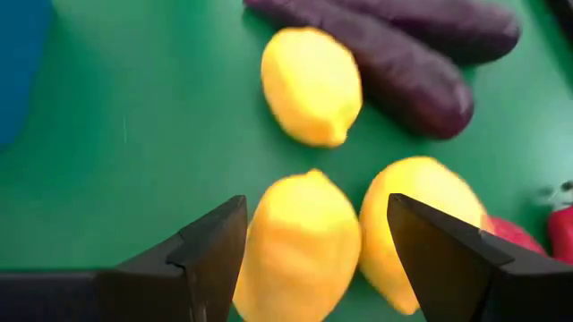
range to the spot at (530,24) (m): 0.272
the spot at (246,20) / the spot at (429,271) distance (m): 0.203
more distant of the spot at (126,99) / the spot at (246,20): spot at (246,20)
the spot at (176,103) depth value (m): 0.177
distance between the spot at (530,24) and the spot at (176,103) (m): 0.325
